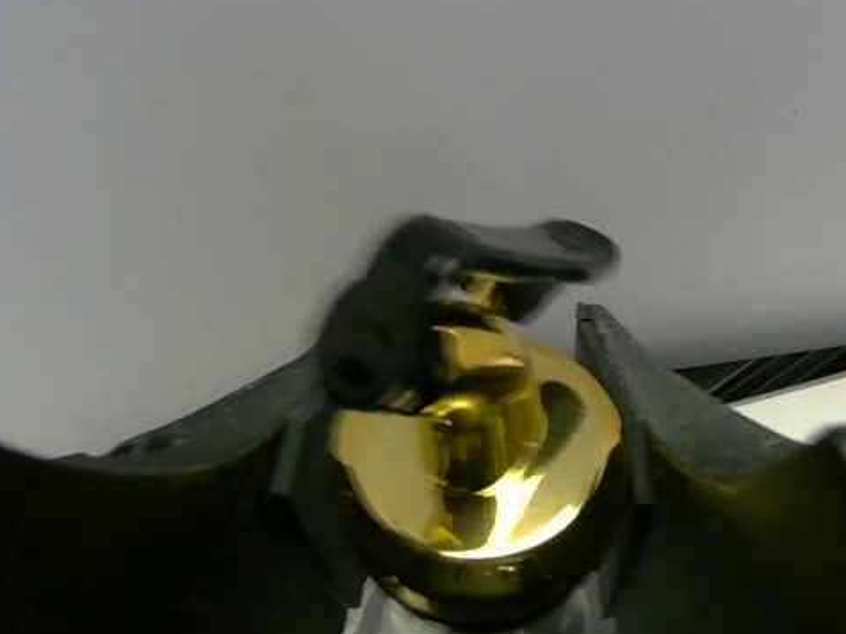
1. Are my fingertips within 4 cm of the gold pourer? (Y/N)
N.
